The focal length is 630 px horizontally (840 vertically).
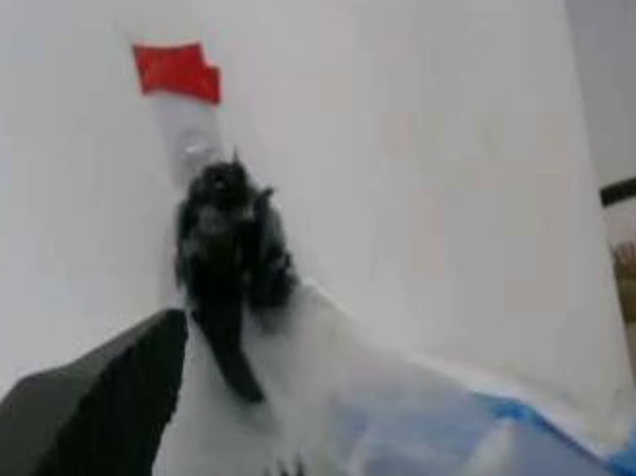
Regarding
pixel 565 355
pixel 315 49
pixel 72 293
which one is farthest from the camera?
pixel 565 355

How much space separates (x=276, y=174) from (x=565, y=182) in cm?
38.1

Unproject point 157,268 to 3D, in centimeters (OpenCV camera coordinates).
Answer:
(-10.2, 1.6, 41.4)

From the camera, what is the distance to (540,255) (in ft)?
2.135

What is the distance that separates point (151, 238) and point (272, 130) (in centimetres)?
11.7

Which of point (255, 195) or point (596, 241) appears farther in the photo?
point (596, 241)

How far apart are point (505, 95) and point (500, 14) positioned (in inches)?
2.64

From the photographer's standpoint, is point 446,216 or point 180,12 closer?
point 180,12

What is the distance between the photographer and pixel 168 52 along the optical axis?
0.448 metres

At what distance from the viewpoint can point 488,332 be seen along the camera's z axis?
585 mm

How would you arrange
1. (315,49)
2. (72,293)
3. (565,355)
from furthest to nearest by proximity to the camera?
(565,355) → (315,49) → (72,293)

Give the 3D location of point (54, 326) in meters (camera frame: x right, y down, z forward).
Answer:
(-0.151, 0.039, 0.375)

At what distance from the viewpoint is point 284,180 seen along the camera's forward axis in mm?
483

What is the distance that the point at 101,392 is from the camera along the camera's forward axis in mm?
95

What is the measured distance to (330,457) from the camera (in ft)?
1.405

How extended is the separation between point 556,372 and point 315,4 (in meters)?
0.368

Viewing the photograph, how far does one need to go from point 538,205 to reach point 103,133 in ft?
1.469

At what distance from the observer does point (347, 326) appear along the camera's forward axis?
1.612 ft

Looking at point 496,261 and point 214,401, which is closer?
point 214,401

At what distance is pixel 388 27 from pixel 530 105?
20.4 centimetres

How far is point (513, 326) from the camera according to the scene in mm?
607

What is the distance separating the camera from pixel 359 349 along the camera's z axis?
450 millimetres

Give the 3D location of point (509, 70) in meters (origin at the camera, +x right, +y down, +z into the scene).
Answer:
(0.205, -0.133, 0.668)
